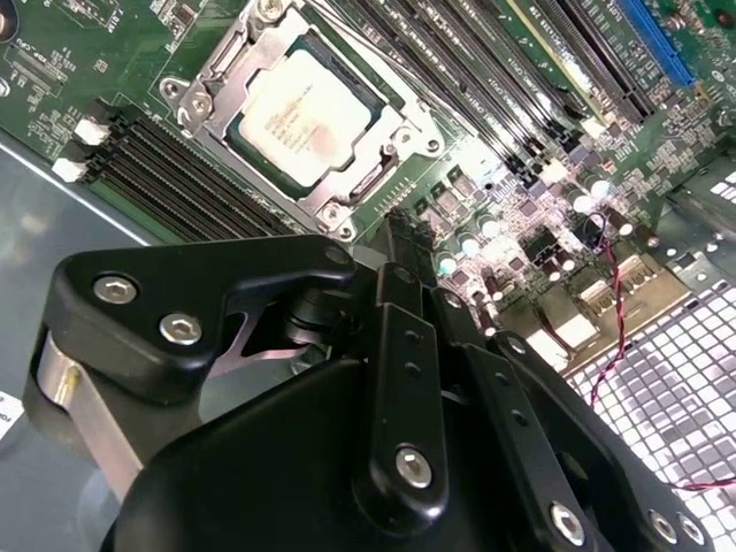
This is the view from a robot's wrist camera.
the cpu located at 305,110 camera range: 7 inches
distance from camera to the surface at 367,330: 4 inches
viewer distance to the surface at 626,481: 3 inches
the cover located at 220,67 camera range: 7 inches
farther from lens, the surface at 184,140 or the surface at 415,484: the surface at 184,140
